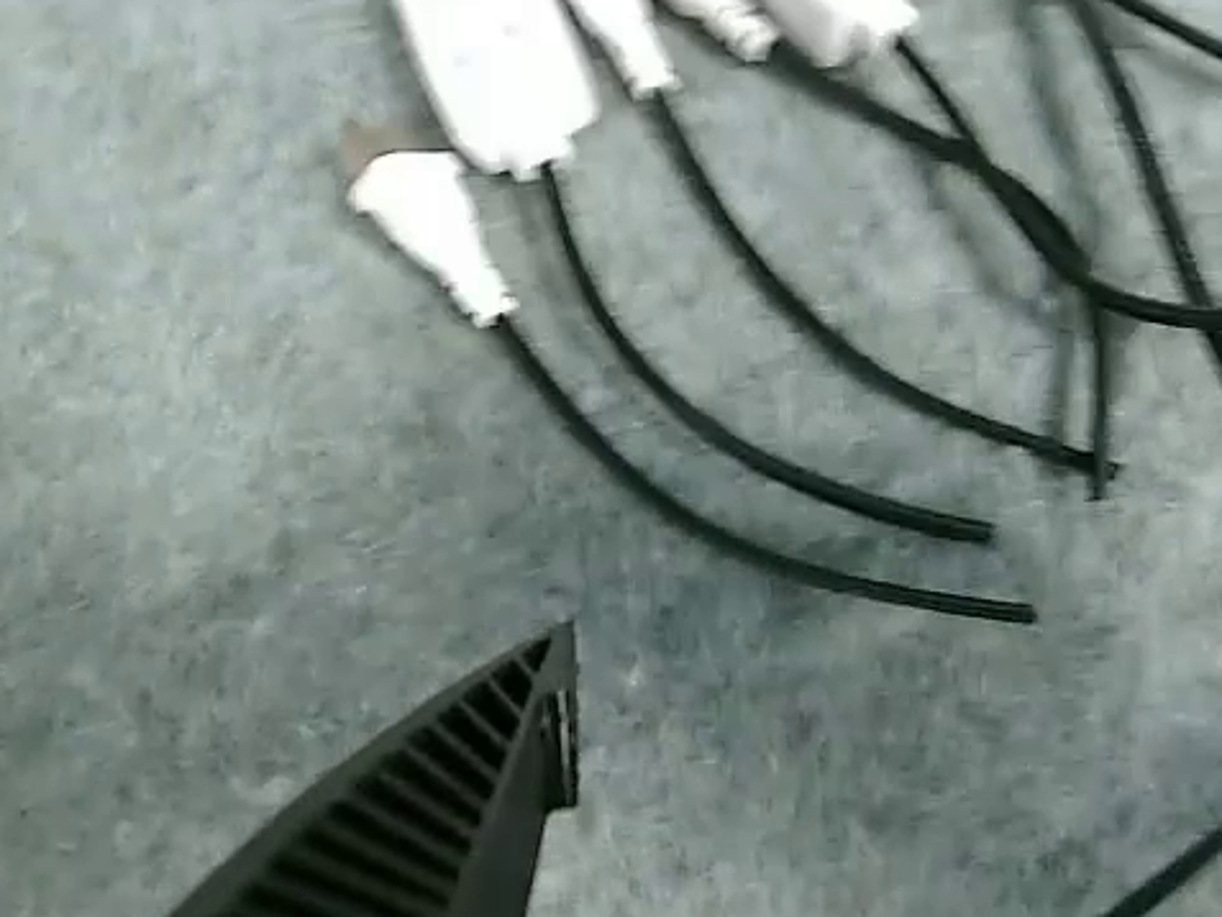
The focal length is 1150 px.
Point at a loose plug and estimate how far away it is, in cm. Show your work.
Location: (436, 216)
Edges: (400, 250), (463, 182)
Apparent size = √((463 − 400)² + (250 − 182)²) = 93 px
Real size ≈ 2.1 cm
Depth = focal length × real size ÷ apparent size = 1150 × 2.1 ÷ 93 = 26.0 cm
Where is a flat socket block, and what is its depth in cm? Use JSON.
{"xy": [490, 39], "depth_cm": 23.8}
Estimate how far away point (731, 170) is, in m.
0.244
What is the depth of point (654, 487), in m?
0.233
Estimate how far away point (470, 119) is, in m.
0.240
